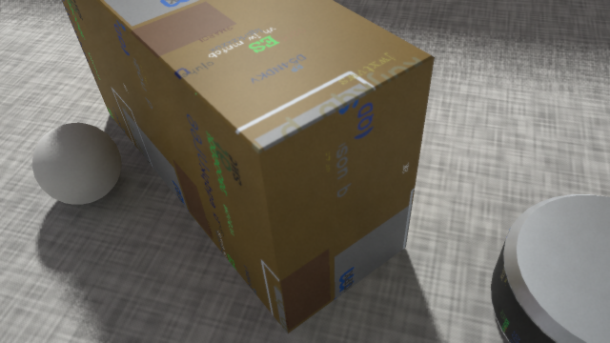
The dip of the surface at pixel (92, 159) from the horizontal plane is 57 deg.
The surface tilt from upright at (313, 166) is 0 deg.
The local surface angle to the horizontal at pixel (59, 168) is 51 deg.
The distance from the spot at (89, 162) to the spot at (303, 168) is 14.6 cm.
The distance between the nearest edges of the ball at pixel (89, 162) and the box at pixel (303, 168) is 1.3 cm.
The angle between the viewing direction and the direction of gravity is 44 deg.
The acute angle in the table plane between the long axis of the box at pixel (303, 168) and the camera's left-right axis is 52 deg.
